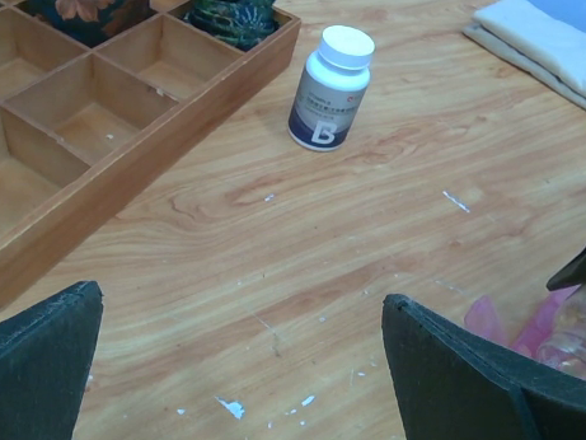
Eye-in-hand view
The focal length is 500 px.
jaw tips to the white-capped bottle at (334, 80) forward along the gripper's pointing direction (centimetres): 23.9
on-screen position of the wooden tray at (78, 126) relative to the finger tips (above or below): above
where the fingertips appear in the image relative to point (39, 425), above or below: above
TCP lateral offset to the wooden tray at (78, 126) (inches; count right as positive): -5.1
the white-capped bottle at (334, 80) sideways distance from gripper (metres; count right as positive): 0.062
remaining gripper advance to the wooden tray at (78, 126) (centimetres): 22.0
